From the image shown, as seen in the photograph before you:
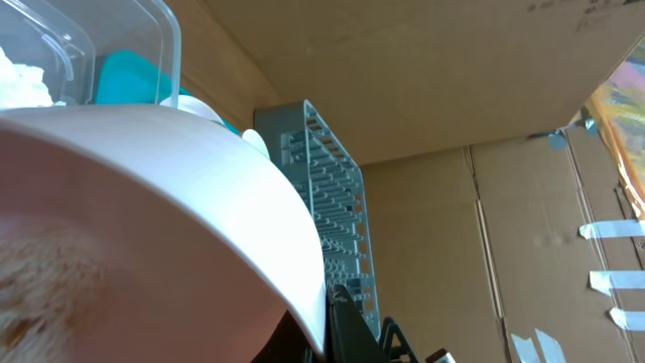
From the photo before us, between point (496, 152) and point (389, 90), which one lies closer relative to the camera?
point (389, 90)

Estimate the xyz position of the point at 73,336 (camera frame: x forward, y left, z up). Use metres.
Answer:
(0.117, 0.090, -0.055)

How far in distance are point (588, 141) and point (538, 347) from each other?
0.69 meters

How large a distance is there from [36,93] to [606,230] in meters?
1.34

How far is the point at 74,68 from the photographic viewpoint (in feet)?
0.95

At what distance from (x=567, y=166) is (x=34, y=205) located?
1.34 metres

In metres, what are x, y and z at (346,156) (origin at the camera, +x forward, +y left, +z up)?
(0.896, -0.062, 0.071)

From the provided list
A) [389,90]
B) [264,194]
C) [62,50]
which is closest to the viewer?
[264,194]

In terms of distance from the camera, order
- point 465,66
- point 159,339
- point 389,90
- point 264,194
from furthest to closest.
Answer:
point 389,90, point 465,66, point 159,339, point 264,194

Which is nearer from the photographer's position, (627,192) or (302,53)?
(302,53)

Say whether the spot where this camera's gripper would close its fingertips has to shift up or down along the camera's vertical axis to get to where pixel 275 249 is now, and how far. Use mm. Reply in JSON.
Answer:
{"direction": "up", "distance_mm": 19}

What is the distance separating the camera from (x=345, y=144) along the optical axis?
107.5cm

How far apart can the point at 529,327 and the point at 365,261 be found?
0.54m

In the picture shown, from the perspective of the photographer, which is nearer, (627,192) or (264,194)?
(264,194)

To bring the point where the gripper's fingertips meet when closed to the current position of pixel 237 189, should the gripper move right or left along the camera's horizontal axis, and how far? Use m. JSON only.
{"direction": "left", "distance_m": 0.019}

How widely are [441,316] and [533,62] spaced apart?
804 millimetres

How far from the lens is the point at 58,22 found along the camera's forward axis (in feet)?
0.92

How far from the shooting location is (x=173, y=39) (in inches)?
11.00

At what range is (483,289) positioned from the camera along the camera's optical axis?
42.07 inches

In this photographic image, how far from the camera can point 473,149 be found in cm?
120.5

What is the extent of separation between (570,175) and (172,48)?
49.03 inches

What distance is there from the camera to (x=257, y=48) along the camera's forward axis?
633mm

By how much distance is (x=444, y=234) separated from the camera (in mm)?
1157

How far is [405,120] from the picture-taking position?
954mm

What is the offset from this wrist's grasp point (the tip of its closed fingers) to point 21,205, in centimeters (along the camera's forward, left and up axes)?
(0.1, 8.8, 2.7)

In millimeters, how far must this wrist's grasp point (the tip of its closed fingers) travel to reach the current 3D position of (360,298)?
868

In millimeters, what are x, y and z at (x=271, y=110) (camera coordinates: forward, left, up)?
(626, 99, 138)
